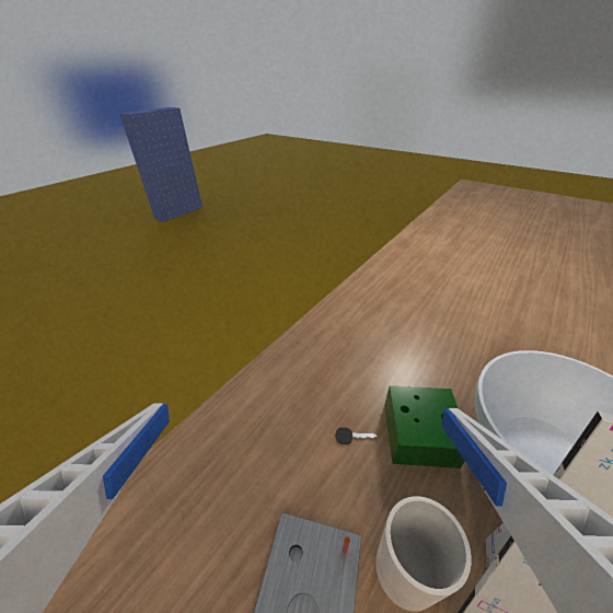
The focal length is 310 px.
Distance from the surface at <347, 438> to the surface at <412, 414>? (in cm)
8.6 cm
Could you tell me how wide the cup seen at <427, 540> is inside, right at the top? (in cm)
5.6 cm
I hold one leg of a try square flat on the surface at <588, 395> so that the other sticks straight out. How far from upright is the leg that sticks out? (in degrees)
63 degrees
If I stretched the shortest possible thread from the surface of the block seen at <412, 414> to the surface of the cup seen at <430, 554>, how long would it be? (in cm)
6.7 cm
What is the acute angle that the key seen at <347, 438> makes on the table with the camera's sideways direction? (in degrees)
2 degrees
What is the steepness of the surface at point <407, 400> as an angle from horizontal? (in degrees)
1 degree
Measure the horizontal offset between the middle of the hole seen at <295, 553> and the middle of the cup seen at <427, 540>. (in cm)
10.5 cm
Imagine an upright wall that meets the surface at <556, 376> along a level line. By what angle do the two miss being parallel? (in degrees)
21 degrees
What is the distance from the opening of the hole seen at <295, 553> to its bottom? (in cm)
0.9 cm
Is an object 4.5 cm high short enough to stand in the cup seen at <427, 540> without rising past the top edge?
yes
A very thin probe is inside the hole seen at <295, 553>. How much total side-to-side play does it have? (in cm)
1.3 cm
